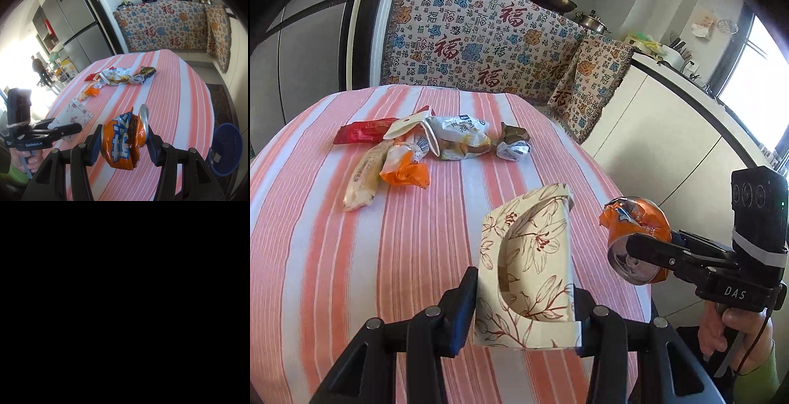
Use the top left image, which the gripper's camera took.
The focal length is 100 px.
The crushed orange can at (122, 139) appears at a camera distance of 9.6 centimeters.
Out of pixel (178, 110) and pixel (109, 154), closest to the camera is pixel (109, 154).
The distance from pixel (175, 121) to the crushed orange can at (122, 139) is 12.3 centimeters.
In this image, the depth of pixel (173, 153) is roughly 6.3 centimeters.
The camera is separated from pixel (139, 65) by 34.1 centimeters.
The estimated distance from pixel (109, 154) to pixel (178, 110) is 16.1 centimeters.
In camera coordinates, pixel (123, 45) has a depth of 91.5 centimeters.
